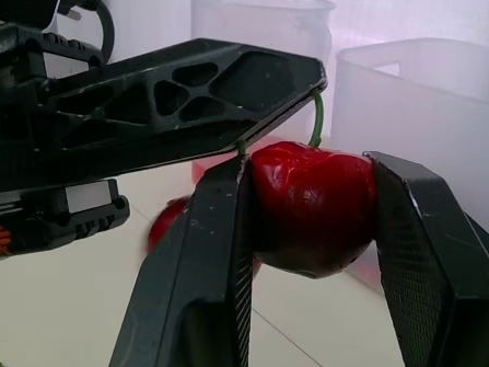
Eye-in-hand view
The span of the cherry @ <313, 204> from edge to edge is 2.5 cm.
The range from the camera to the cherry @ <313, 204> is 8.2 cm.
